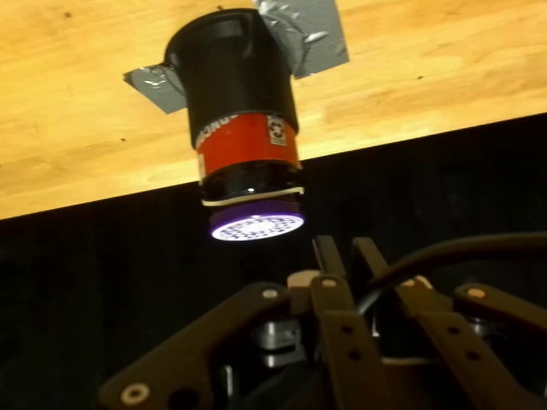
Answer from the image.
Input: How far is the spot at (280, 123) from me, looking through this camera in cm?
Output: 27.7
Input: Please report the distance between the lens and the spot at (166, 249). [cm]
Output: 75.5
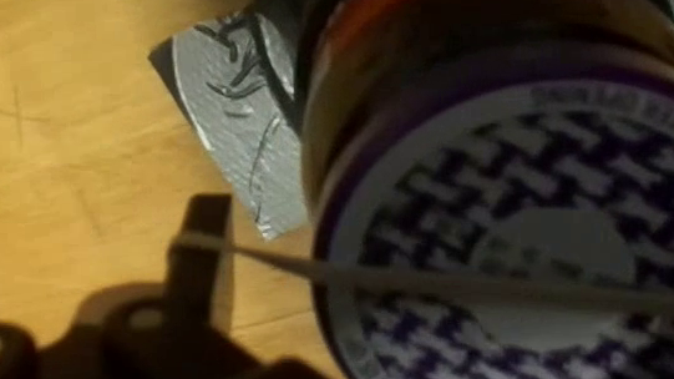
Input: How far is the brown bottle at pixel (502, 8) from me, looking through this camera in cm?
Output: 13.3
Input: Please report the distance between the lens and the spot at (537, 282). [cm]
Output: 12.7
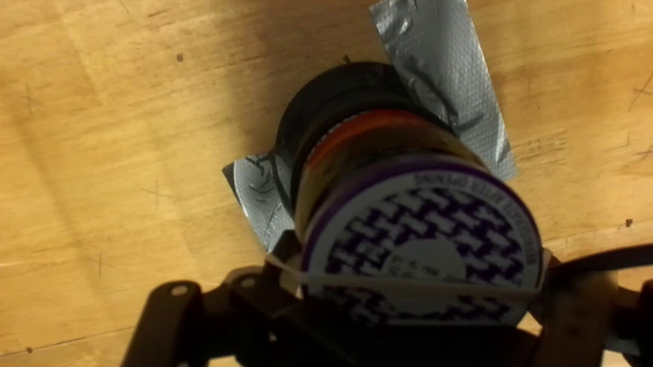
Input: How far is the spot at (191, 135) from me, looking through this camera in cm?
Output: 22.2
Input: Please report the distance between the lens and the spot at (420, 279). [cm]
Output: 9.9
